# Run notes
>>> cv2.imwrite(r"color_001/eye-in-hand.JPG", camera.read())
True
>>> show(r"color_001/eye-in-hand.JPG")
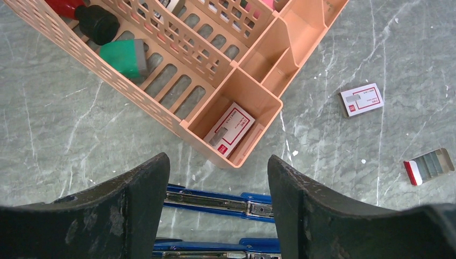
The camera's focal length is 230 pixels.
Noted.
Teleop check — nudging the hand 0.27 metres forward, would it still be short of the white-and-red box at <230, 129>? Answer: Nope
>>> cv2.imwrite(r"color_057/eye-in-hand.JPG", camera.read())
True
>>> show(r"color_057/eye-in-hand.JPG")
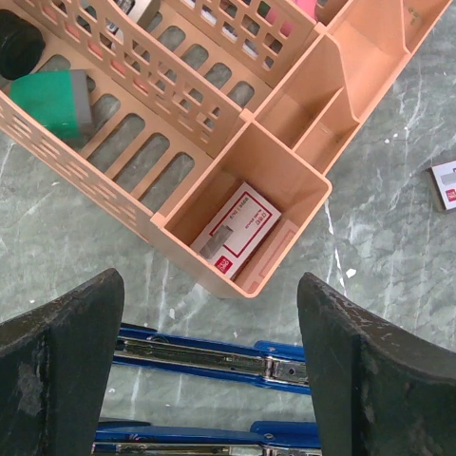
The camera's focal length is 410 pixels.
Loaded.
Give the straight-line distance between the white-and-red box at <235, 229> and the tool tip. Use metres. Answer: 0.151 metres
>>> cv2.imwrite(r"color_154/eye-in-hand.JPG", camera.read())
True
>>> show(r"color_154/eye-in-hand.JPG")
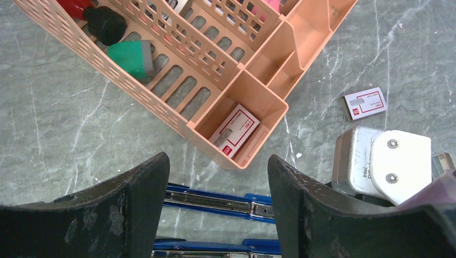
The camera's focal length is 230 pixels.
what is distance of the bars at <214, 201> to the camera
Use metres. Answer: 0.281 metres
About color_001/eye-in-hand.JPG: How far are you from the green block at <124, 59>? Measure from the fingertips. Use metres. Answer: 0.201 metres
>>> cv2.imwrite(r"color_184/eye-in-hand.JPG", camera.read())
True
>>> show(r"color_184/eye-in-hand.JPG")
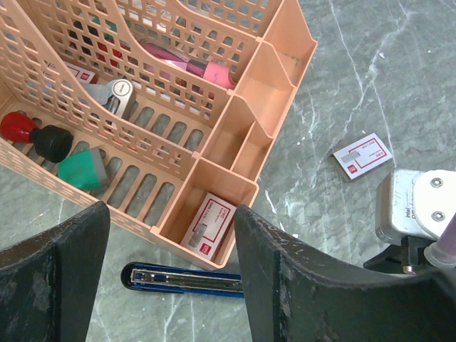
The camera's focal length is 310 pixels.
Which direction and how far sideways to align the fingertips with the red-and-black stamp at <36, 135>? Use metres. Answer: 0.163 metres left
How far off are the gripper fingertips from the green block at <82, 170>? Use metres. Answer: 0.225 metres
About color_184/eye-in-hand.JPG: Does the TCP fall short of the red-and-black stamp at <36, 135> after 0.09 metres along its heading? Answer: Yep
